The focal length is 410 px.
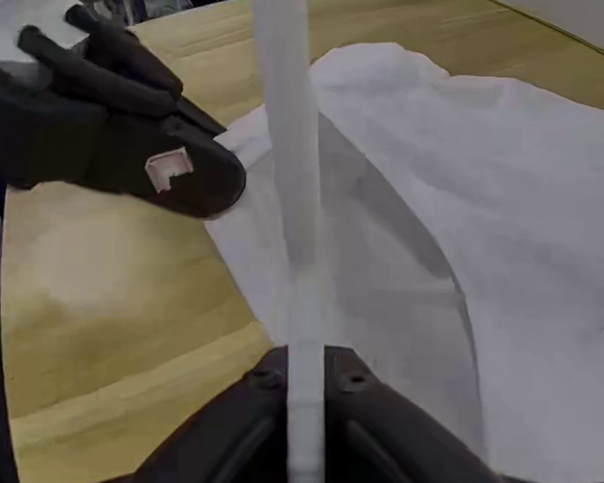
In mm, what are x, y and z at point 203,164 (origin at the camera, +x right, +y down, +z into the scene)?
(-35, -27, 142)

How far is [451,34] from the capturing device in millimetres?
453

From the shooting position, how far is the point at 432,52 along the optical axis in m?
0.418

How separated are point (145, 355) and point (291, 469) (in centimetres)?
15.6

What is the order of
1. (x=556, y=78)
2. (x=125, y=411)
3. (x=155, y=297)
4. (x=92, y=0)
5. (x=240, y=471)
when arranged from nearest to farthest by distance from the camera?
(x=240, y=471), (x=125, y=411), (x=155, y=297), (x=556, y=78), (x=92, y=0)

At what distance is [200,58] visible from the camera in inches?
17.12

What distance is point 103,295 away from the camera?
0.778ft

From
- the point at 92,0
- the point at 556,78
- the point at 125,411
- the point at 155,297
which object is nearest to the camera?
the point at 125,411

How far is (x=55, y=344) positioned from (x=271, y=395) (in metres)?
0.191

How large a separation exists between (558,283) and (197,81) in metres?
0.377

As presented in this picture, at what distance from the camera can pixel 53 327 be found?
222mm

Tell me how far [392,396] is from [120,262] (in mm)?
217

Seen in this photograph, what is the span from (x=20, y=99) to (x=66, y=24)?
52 mm

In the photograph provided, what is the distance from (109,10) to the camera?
1681mm

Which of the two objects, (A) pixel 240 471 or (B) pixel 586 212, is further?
(B) pixel 586 212

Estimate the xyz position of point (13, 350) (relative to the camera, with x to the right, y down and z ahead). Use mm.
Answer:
(-177, 75, 211)

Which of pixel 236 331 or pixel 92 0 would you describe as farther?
pixel 92 0

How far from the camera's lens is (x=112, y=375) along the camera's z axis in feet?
0.672

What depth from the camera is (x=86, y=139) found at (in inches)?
4.64

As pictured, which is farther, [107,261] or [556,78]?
[556,78]

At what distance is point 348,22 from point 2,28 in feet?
1.565

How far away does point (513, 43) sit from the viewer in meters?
0.439

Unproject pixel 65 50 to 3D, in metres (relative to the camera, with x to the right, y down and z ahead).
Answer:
(-0.078, -0.058, 0.109)
